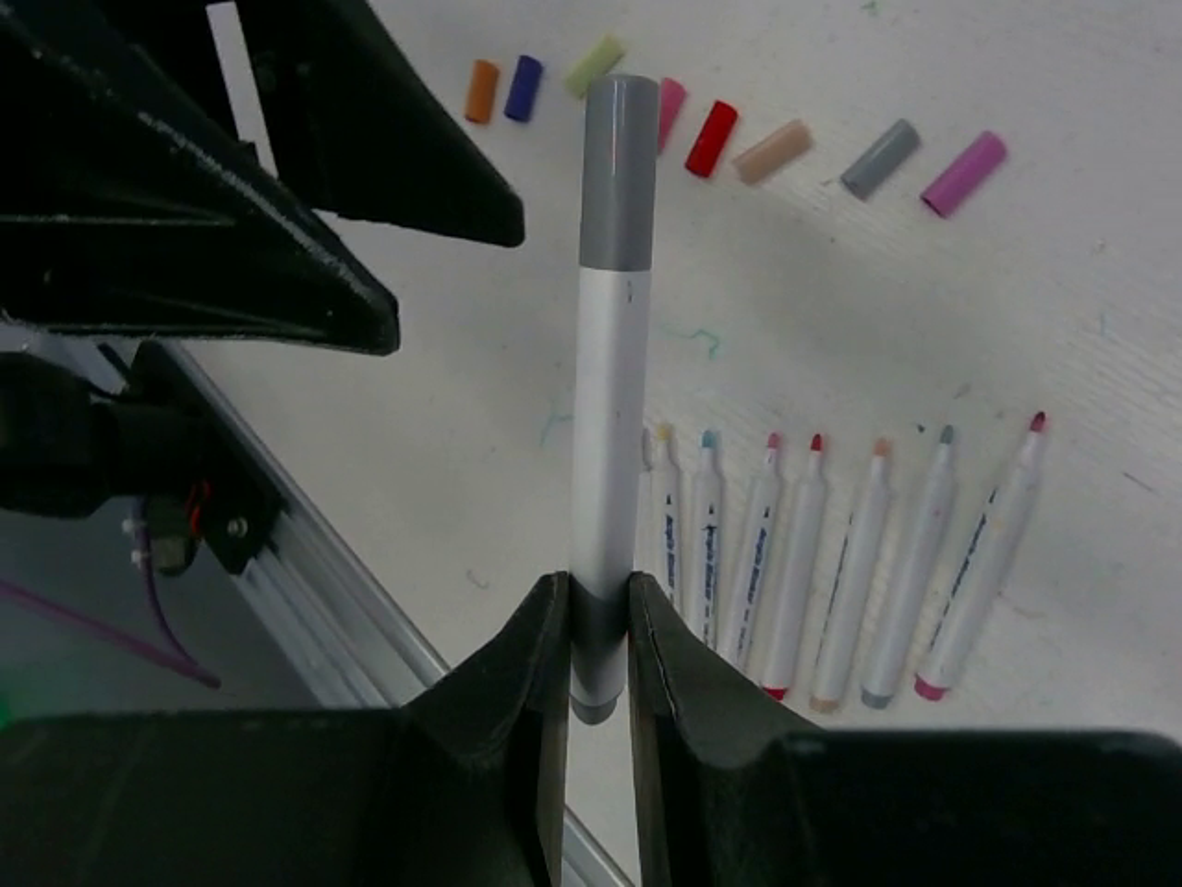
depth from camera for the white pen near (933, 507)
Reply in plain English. From the lens, the white pen near (933, 507) is about 27.6cm away.
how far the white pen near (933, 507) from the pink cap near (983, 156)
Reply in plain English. A string stretched from the white pen near (933, 507) to the pink cap near (983, 156) would measure 13.1cm.
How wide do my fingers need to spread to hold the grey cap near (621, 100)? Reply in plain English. Edge to edge, the grey cap near (621, 100) spans 1.1cm.
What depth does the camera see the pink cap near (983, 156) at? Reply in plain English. Looking through the camera, the pink cap near (983, 156) is about 26.4cm away.
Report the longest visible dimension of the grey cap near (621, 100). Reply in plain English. At its longest, the grey cap near (621, 100) measures roughly 3.0cm.
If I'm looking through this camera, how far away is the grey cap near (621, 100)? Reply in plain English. From the viewpoint of this photo, the grey cap near (621, 100) is 11.3cm away.
